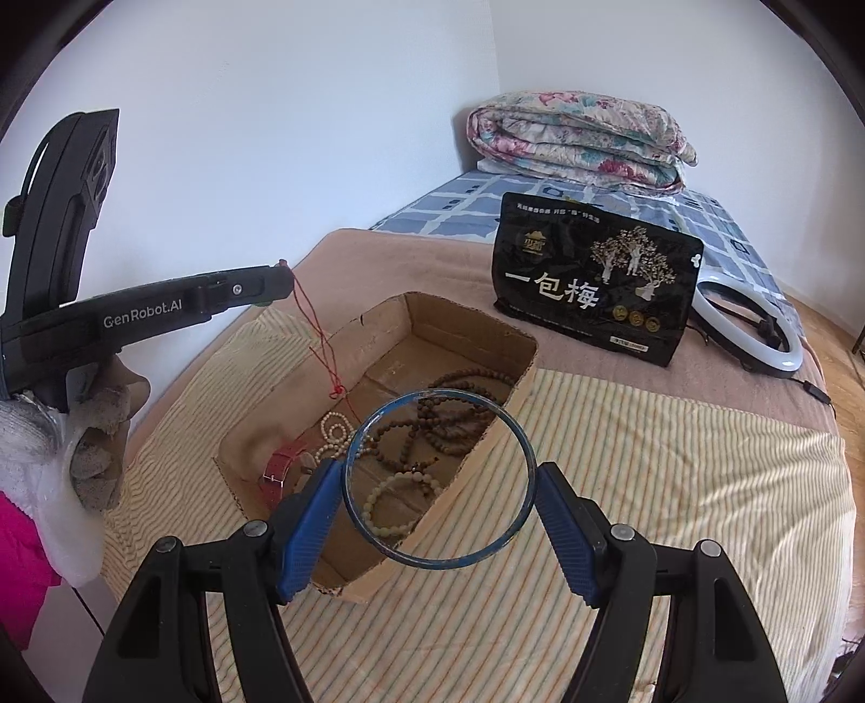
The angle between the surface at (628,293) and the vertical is 30°.
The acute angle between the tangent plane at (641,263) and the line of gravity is 11°.
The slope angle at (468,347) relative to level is 74°.
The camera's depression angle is 44°.
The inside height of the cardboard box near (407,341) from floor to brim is 2.2 inches.
